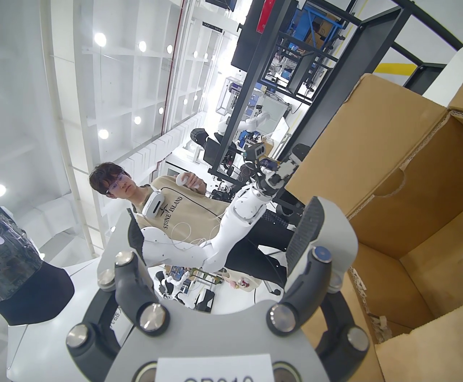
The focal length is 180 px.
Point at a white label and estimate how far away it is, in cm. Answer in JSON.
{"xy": [240, 368], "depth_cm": 4.7}
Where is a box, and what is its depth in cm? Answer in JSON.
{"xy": [388, 158], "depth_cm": 24.8}
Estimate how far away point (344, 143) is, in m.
0.275
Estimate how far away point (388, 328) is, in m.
0.183
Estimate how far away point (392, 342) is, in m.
0.153
